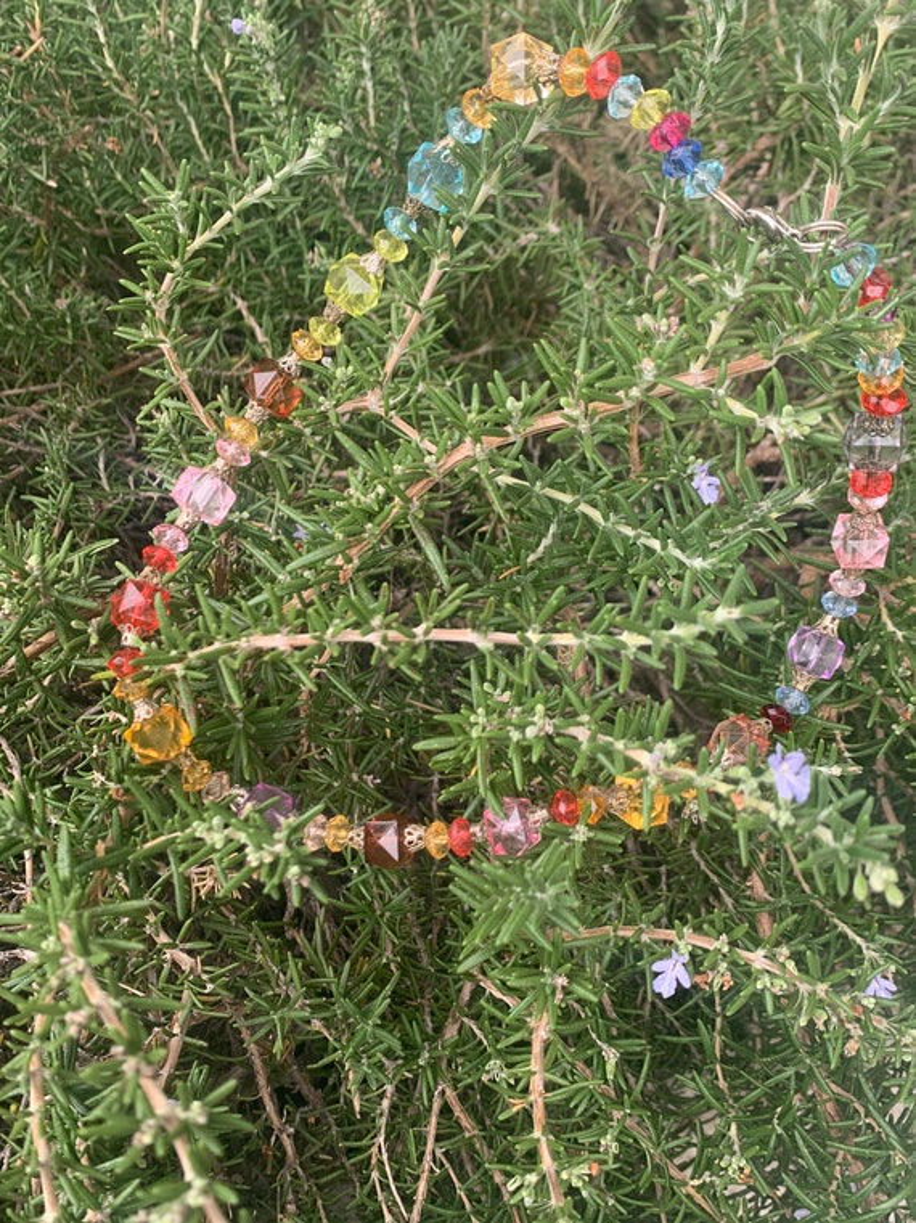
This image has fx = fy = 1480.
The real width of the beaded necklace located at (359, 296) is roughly 16.2 centimetres.
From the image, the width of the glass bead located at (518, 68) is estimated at 1.4 centimetres.
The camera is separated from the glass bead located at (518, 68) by 29.5 centimetres.
